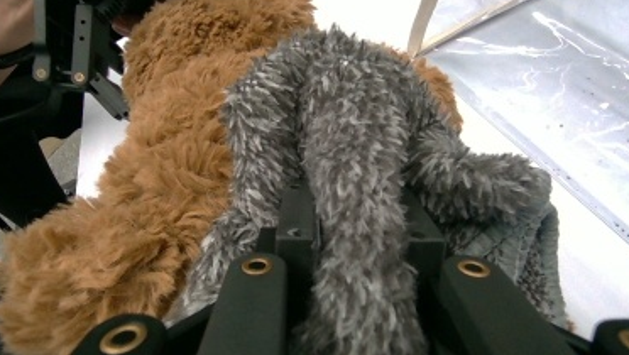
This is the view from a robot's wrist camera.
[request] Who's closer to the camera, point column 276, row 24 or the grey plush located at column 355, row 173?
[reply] grey plush located at column 355, row 173
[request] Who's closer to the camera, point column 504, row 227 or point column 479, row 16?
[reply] point column 504, row 227
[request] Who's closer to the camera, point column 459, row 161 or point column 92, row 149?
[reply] point column 459, row 161
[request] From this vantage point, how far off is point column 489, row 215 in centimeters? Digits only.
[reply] 9.2
